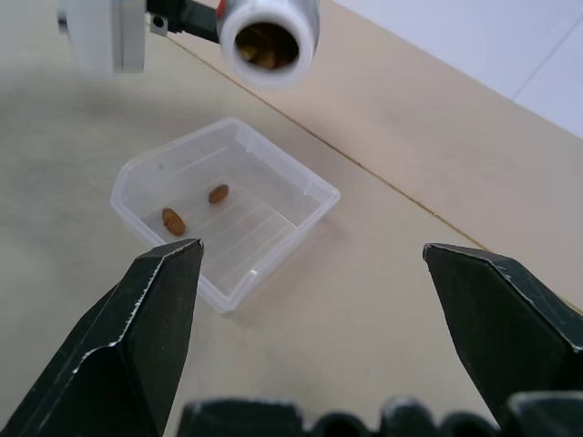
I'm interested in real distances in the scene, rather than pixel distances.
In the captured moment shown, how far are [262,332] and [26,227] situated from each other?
0.492 ft

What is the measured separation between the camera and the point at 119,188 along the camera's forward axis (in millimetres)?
237

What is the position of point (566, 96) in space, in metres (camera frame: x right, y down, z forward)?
(0.414, -0.180, 0.526)

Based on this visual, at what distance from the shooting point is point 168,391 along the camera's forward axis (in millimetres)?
73

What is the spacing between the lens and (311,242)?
0.860 feet

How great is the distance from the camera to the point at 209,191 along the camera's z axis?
26.9cm

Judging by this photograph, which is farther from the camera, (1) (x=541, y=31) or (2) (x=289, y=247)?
(1) (x=541, y=31)

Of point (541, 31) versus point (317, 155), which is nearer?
point (317, 155)

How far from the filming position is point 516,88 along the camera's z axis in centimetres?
55.2

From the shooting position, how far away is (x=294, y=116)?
0.37 metres

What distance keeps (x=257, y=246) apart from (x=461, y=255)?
0.18 metres

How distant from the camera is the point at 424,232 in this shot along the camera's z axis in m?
0.30

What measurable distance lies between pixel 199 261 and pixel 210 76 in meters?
0.32

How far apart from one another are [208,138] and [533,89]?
0.52 metres

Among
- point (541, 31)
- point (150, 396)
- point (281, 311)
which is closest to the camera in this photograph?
point (150, 396)

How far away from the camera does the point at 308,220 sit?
258 millimetres

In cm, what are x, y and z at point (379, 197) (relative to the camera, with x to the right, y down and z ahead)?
(8.2, -1.9, 31.8)

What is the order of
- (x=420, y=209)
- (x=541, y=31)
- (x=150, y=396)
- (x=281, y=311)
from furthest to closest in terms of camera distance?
(x=541, y=31) → (x=420, y=209) → (x=281, y=311) → (x=150, y=396)

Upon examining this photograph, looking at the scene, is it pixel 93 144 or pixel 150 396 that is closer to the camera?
pixel 150 396

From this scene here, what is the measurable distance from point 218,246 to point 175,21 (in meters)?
0.14

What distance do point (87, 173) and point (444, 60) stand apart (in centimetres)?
57.2

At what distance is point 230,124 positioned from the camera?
1.007ft

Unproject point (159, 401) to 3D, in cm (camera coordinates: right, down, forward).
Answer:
(-2.4, 3.5, 6.8)
